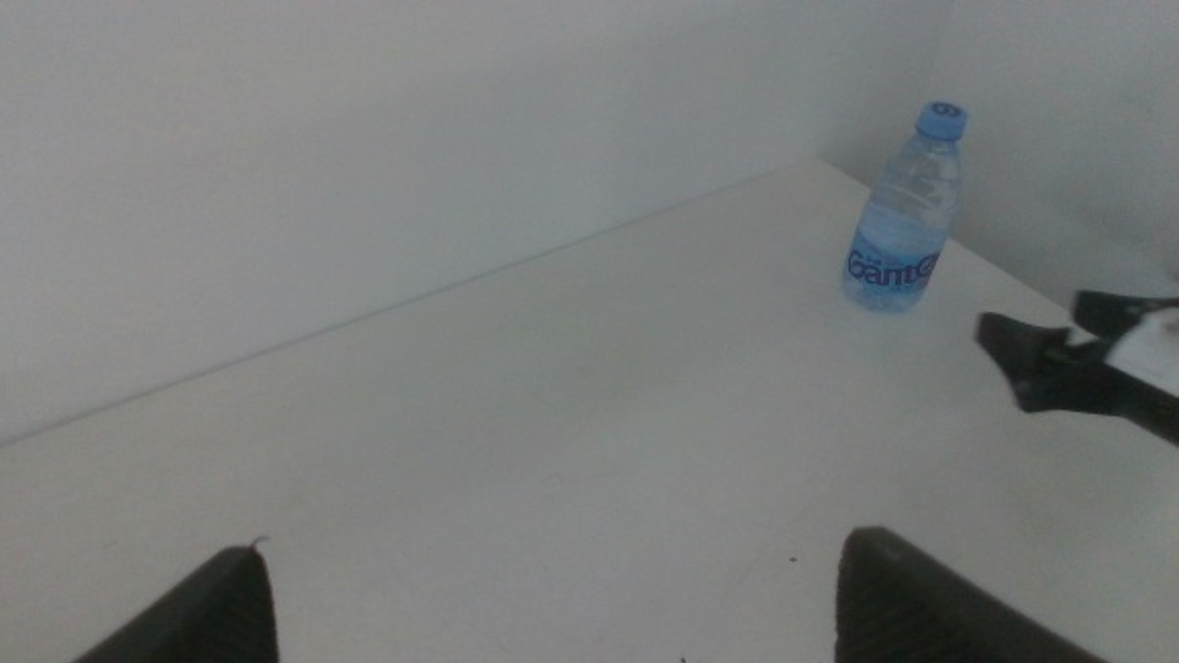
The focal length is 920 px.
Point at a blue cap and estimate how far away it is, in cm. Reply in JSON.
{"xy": [941, 123], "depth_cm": 64.6}
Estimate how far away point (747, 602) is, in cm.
54.2
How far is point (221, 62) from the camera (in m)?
0.538
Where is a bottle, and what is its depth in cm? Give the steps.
Pixel: (904, 223)
Edge pixels: (869, 308), (954, 105)
Span in the image = sqrt((954 - 869)^2 + (308 - 105)^2) = 220 px
True span: about 16.3 cm
Depth = focal length * true span / span in the image = 920 * 16.3 / 220 = 68.2 cm
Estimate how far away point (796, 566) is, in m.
0.562
